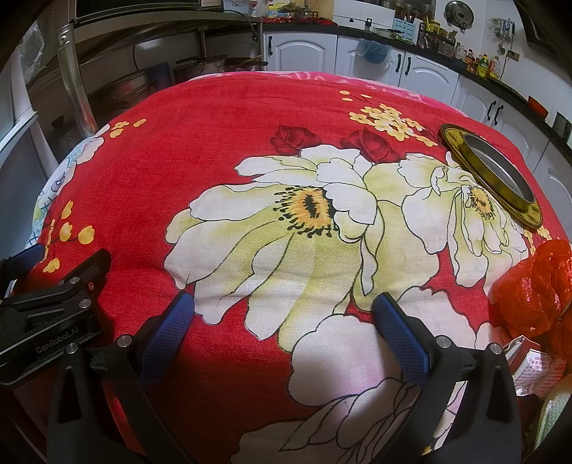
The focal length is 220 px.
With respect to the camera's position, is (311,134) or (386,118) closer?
(311,134)

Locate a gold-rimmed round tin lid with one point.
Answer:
(490,175)

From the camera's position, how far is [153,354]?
0.207ft

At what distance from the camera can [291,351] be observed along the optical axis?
0.09 meters

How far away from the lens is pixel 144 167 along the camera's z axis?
15.4 cm

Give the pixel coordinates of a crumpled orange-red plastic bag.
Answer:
(536, 282)

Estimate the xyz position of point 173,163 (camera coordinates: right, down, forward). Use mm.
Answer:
(-91, -58, 157)

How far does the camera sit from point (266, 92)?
24.0cm

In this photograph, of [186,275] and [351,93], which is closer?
[186,275]

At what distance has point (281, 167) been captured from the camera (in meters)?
0.15

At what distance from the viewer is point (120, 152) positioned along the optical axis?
17.4cm

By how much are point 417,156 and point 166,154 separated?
22.9 cm

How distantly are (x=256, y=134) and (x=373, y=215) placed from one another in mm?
123

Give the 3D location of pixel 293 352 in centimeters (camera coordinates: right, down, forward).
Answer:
(0.4, 5.3, 8.8)

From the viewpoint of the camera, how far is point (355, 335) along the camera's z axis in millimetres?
92

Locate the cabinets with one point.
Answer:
[304,54]

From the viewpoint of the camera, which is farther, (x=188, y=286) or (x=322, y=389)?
(x=188, y=286)

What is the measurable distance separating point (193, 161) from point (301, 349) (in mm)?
153

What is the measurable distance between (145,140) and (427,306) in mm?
274

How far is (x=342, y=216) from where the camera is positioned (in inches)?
4.95

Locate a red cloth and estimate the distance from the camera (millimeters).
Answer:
(222, 118), 198 millimeters
